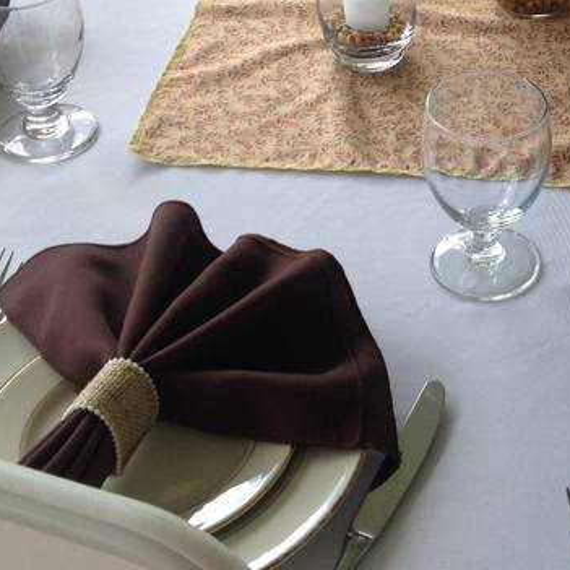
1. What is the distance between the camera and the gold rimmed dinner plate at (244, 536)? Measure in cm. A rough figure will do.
Roughly 113 centimetres from the viewpoint.
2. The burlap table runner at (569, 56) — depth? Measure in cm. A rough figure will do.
I'd estimate 157 centimetres.
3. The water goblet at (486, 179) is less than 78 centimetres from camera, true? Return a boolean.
False
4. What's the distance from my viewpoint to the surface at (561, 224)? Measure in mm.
About 1386 millimetres.
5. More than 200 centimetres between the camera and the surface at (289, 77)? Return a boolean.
False
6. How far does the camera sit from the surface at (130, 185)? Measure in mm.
That's 1400 millimetres.
